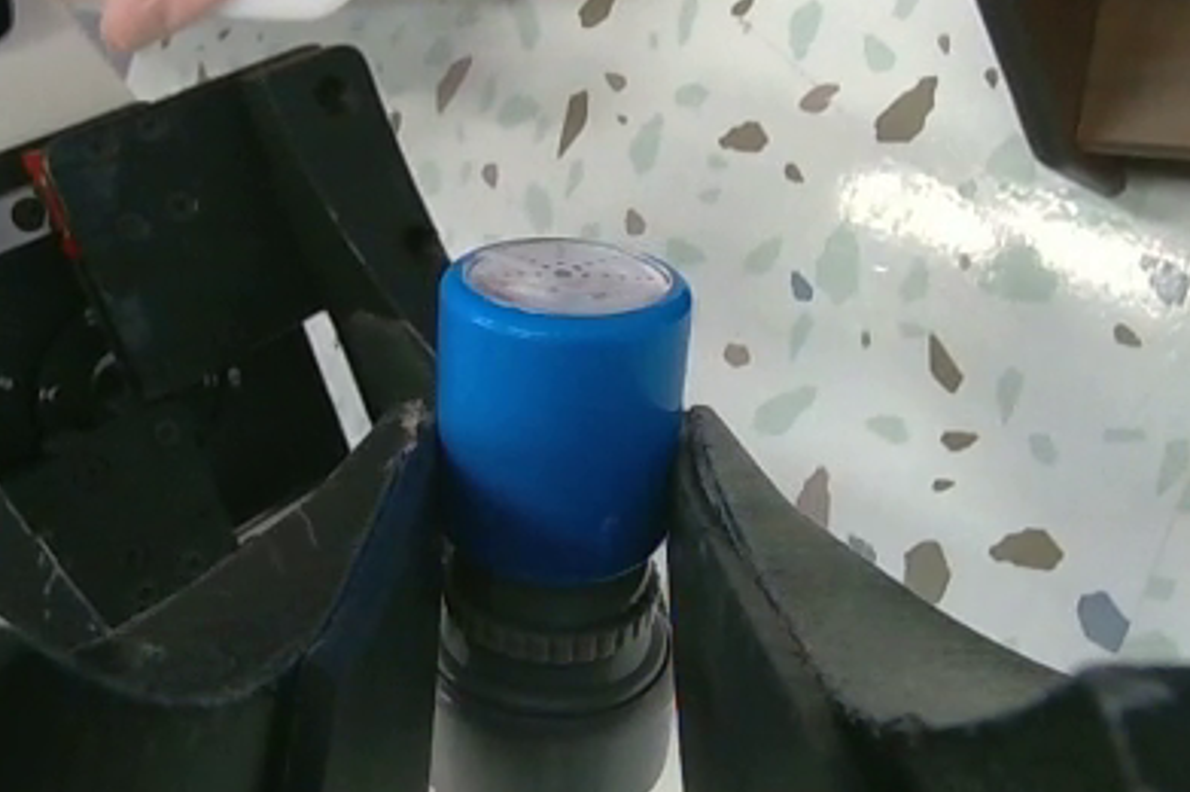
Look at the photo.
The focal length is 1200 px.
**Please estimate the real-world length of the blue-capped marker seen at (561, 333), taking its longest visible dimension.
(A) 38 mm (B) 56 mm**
A

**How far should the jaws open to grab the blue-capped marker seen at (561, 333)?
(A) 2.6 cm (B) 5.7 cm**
A

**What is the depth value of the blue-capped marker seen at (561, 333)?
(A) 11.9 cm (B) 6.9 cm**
A

